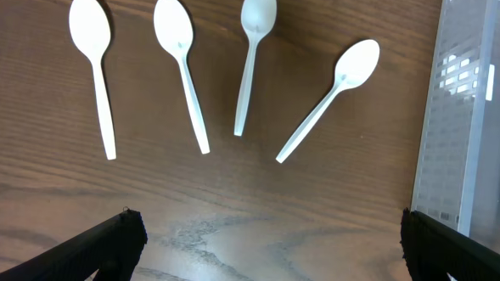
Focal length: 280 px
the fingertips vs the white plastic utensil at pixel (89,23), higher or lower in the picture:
lower
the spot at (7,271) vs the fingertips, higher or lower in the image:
lower
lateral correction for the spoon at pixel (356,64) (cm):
right: 9.7
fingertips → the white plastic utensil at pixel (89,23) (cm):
29.9
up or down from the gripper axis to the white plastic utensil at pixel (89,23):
up
